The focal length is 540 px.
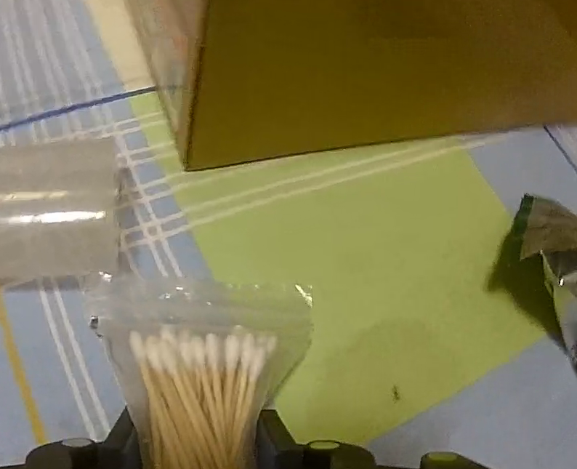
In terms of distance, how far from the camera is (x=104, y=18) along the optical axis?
0.848 feet

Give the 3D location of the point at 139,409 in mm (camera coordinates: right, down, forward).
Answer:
(-39, 47, 136)

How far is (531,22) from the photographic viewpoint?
0.200 metres

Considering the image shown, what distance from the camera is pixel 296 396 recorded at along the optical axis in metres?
0.180

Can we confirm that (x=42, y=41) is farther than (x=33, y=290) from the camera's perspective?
Yes

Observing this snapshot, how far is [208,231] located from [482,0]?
137mm

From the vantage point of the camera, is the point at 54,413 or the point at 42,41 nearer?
the point at 54,413

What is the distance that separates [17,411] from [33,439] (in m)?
0.011

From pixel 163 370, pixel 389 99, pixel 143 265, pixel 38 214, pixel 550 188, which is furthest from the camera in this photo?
pixel 550 188

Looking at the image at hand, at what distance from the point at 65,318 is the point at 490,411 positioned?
6.41 inches

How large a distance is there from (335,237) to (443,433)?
0.087 metres

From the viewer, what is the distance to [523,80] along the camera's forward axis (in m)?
0.240

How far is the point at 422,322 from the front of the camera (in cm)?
20.7

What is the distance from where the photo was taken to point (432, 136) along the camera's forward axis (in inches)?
10.29

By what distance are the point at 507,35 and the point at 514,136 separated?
0.304ft

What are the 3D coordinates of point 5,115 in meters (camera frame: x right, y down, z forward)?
(-0.122, -0.055, 0.213)

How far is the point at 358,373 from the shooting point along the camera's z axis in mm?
190

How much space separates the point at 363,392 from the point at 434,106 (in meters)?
0.129

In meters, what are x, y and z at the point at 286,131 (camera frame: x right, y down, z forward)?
(0.000, -0.042, 0.217)

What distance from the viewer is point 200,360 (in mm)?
148

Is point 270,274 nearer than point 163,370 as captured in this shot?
No

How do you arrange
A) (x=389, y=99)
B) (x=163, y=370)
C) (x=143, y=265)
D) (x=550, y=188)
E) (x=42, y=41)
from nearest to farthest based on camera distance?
(x=163, y=370) → (x=143, y=265) → (x=389, y=99) → (x=42, y=41) → (x=550, y=188)

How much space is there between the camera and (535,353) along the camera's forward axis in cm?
21.3
